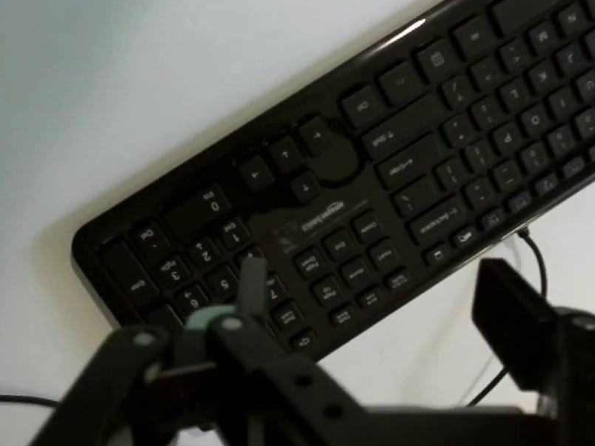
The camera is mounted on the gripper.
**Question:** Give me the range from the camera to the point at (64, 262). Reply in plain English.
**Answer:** Roughly 28.7 cm from the viewpoint.

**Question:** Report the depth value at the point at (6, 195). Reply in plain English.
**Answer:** Estimated at 27.2 cm.

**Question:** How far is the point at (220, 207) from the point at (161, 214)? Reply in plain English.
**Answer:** Just about 3.1 cm.

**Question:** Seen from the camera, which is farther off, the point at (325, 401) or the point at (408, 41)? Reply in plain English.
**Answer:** Probably the point at (408, 41).

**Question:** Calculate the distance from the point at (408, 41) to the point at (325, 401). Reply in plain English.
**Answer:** Approximately 24.8 cm.

